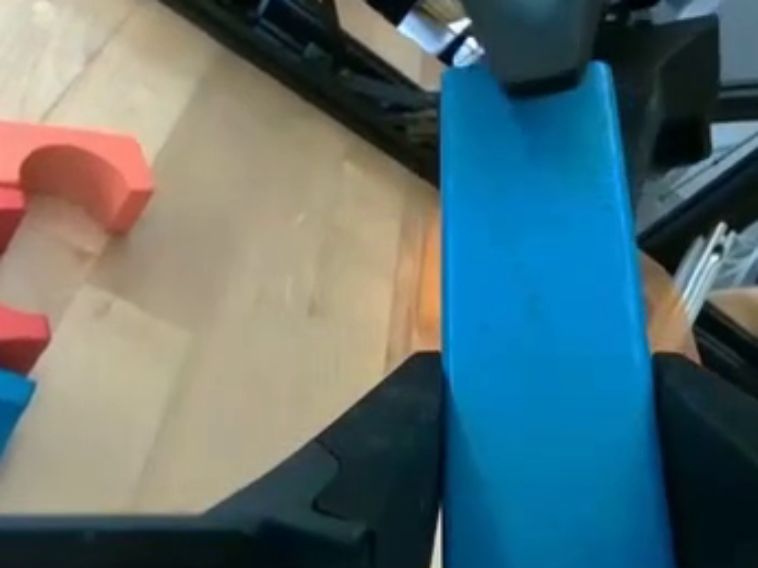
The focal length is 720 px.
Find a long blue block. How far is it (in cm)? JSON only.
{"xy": [558, 555], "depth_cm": 9.2}
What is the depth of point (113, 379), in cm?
26.0
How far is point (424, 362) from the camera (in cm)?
9.9
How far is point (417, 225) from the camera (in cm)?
45.5
